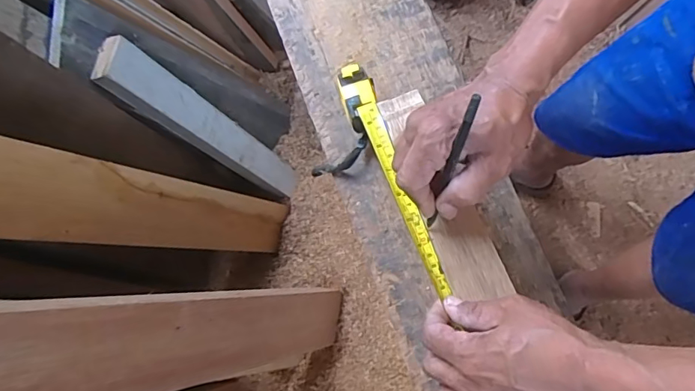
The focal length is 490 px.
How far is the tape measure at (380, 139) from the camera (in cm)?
48.4
